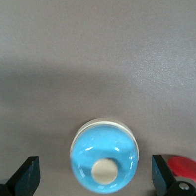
- my fingertips and the bell at (104, 155): how far apart?
- 2.2 cm
